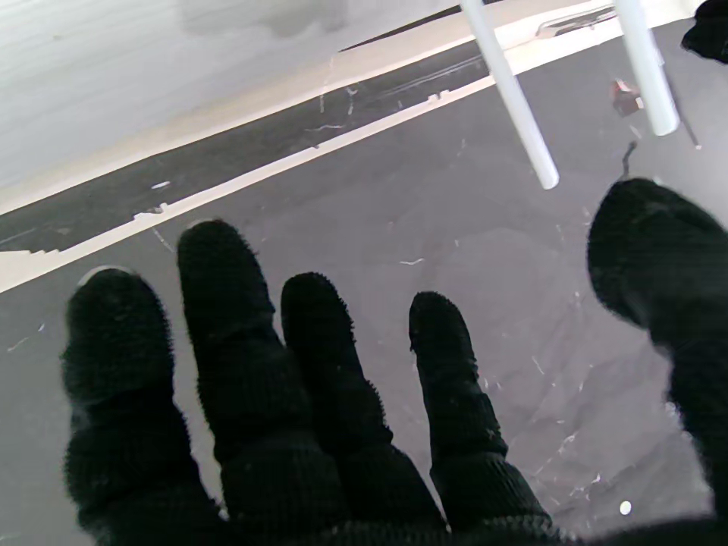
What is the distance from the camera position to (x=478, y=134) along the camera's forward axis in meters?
0.52

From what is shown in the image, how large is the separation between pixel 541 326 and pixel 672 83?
492 millimetres

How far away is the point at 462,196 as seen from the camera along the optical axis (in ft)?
1.66

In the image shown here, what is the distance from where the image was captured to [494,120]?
52.7cm

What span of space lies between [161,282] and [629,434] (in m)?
0.61

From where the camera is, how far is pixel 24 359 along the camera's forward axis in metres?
0.40

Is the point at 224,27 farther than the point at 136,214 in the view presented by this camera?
No

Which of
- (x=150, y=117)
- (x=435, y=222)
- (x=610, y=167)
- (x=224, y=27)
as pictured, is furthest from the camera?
(x=610, y=167)

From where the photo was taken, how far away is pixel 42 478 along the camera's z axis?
0.39 m

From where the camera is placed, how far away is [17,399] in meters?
0.39

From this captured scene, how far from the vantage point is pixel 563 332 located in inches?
20.64

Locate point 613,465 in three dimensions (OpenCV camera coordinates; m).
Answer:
(0.336, 0.261, 0.525)

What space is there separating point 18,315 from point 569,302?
23.53 inches

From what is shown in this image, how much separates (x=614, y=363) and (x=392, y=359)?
0.32m

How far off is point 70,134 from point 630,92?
27.96 inches

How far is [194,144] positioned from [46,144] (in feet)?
0.41

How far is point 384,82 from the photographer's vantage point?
0.48 meters

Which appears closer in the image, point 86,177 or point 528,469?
point 86,177

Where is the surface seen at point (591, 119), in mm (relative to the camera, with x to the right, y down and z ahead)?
(332, -224, 573)

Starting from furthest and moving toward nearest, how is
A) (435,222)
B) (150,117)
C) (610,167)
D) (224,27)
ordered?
(610,167), (435,222), (150,117), (224,27)

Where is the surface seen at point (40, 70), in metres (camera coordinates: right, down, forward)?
(-0.187, -0.118, 0.257)

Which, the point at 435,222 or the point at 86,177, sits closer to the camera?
the point at 86,177

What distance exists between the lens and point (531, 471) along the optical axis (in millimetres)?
497
